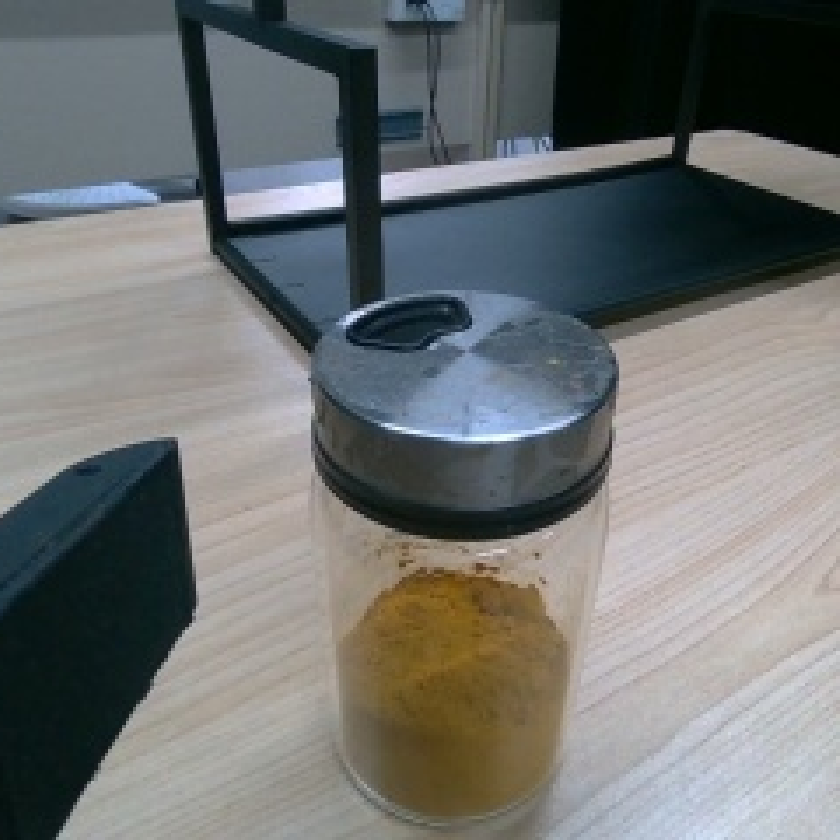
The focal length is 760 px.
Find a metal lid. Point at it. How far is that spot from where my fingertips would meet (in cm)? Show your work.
Where the fingertips would meet: pixel (529, 471), depth ≈ 11.4 cm
Metal lid: pixel (463, 376), depth ≈ 15.8 cm
Forward = object depth − fingertip depth = 15.8 − 11.4 = 4.4 cm
Right of the fingertips ≈ -1.0 cm
Down from the fingertips ≈ -1.7 cm
Distance = √(forward² + right² + down²) = √(4.4² + (-1.0)² + (-1.7)²) = 4.8 cm
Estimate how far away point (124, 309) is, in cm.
46.3
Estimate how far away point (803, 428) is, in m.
0.364
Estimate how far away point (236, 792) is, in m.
0.207
